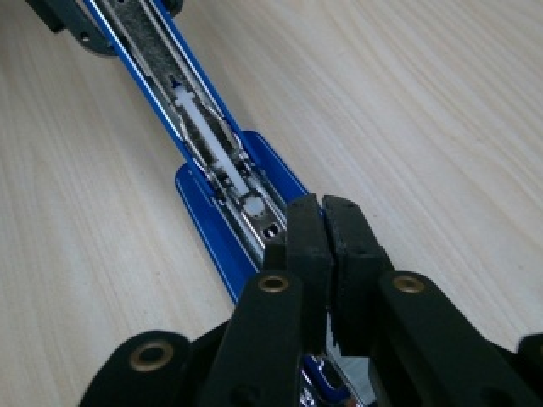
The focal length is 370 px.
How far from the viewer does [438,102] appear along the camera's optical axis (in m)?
0.193

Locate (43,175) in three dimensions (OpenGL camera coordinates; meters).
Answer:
(-0.118, 0.015, -0.195)

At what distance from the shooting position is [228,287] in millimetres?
156

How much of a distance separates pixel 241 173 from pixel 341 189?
0.176 ft

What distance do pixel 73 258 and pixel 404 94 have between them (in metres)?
0.187

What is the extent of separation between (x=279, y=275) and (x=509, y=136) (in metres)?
0.170

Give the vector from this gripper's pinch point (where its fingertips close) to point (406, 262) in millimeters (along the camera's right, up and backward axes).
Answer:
(47, -20, -53)

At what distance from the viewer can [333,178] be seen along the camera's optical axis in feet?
0.596

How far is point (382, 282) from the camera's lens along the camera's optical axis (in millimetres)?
71

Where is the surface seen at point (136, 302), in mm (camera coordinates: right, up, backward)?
(-60, -45, -168)

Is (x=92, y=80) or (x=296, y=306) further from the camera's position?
(x=92, y=80)

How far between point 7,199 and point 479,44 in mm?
268

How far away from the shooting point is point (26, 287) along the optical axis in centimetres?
17.5

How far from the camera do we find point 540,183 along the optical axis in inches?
6.78

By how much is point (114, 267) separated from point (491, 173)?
0.186 meters

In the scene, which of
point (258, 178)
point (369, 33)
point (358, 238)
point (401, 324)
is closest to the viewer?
point (401, 324)

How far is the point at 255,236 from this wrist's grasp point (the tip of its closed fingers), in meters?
0.035

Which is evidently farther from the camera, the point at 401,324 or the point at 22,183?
the point at 22,183

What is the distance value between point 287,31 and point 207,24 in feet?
0.160

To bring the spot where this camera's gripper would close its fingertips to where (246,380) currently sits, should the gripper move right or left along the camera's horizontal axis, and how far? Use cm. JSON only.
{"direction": "left", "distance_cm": 1.7}

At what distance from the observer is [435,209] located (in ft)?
0.564

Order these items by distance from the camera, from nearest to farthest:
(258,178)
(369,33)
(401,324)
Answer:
1. (401,324)
2. (258,178)
3. (369,33)

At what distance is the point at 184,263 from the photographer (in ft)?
0.566

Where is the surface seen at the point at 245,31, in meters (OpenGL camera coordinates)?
(-0.015, 0.103, -0.220)

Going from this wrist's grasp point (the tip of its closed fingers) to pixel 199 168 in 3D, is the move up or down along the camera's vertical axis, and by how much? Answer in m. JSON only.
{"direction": "up", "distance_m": 0.021}

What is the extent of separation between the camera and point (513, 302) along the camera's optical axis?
6.08 inches
